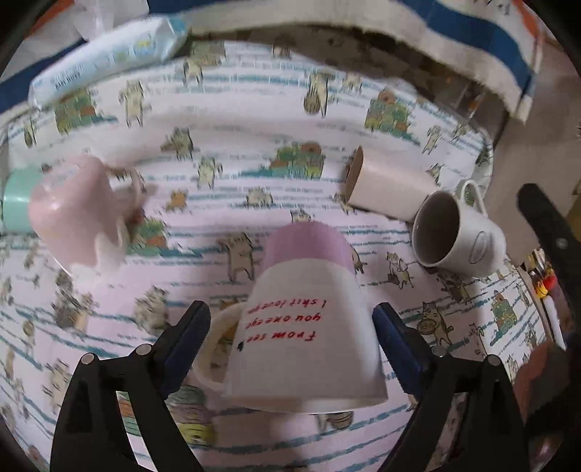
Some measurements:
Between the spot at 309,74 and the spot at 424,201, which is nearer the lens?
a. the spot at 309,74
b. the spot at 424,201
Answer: a
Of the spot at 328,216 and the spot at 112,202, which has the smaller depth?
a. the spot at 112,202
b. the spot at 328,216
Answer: a
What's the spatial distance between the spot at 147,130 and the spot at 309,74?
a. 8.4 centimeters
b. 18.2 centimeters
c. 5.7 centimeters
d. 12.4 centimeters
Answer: b
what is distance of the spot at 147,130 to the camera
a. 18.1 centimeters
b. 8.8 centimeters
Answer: a
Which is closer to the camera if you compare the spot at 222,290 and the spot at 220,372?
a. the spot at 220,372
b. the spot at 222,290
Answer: a
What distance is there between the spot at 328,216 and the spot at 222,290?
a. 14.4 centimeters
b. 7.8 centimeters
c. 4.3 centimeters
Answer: a
